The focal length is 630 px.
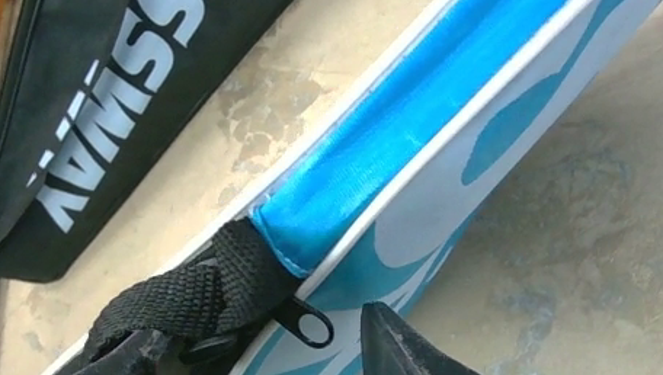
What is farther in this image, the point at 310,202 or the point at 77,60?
the point at 77,60

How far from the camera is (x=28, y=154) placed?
0.48m

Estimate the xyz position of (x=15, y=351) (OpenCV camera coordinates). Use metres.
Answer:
(-0.315, 0.162, 0.591)

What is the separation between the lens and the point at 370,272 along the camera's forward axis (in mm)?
151

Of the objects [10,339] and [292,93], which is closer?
[292,93]

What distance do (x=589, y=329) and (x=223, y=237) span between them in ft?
0.76

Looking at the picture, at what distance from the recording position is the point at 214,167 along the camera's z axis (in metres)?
0.48

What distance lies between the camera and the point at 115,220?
1.782 feet

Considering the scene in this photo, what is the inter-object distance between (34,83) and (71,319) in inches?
8.65

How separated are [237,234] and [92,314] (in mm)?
454

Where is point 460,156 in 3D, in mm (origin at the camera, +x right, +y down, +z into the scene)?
(28, -7, 142)

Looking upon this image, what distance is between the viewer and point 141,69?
446 mm

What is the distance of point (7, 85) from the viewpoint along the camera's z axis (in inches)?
17.45

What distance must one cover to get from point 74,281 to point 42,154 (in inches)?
5.47

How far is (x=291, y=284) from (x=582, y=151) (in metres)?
0.24

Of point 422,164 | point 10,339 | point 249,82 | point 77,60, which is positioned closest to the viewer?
point 422,164

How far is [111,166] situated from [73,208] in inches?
2.16

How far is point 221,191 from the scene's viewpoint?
18.63 inches

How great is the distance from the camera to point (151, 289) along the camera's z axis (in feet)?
0.42

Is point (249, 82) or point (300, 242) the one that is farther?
point (249, 82)

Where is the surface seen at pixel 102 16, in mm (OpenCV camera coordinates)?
(-153, -113, 421)

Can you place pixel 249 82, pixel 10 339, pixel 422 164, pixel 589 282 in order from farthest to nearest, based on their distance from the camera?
pixel 10 339 > pixel 249 82 > pixel 589 282 > pixel 422 164

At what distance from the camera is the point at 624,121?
0.32 meters
